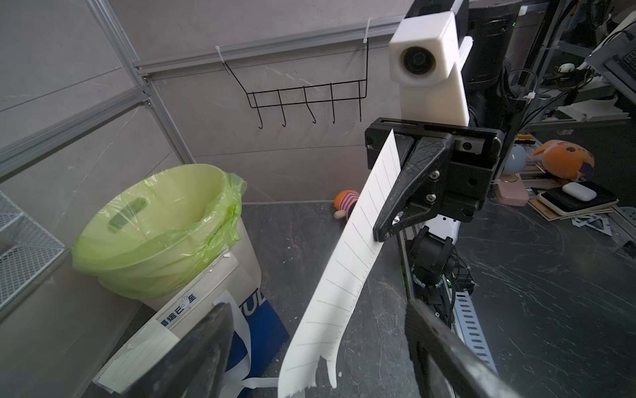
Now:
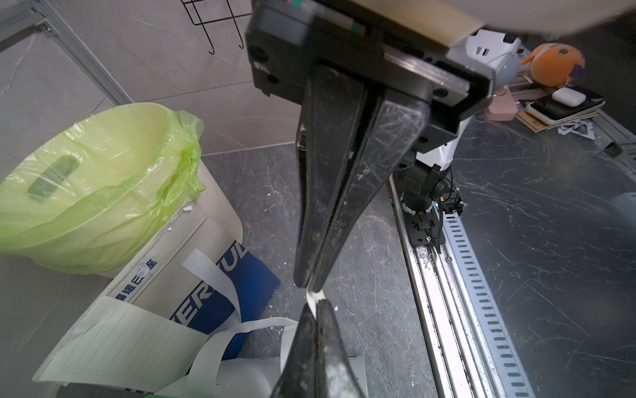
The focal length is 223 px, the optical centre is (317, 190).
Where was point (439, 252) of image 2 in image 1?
[449, 330]
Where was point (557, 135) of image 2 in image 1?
[571, 226]
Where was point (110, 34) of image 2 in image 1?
[188, 109]
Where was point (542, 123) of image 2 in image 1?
[554, 213]
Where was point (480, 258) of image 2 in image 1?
[491, 344]
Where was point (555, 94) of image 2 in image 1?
[565, 187]
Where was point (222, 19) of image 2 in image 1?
[273, 105]
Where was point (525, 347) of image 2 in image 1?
out of view
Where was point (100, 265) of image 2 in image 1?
[148, 293]
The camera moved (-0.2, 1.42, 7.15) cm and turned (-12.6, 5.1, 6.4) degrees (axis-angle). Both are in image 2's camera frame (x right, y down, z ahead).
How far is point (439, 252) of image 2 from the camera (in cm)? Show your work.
Same point in image 1: (449, 330)
Lens distortion: small, but non-square pixels can throw off triangulation
Depth by eye: about 45.3 cm
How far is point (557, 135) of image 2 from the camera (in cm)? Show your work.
Same point in image 1: (571, 226)
Lens distortion: small
Without the rotation = (571, 226) rotated by (12.6, -5.1, -6.4) degrees = (530, 151)
Disparity in x = 530 - 557 = -27 px
Pixels from centre = 530 - 317 = 213 px
Depth = (focal length * move right - pixels from centre * move ahead) / disparity = (223 * (-0.2) - 213 * 7.15) / (-27) = (-44.6 - 1522.95) / (-27) = -1567.55 / (-27) = 58.1 cm
